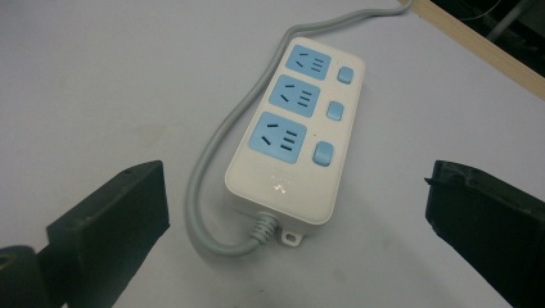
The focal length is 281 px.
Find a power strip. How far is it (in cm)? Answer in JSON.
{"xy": [302, 129], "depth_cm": 19.8}
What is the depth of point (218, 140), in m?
0.21
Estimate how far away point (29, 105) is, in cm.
20.6
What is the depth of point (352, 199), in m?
0.21
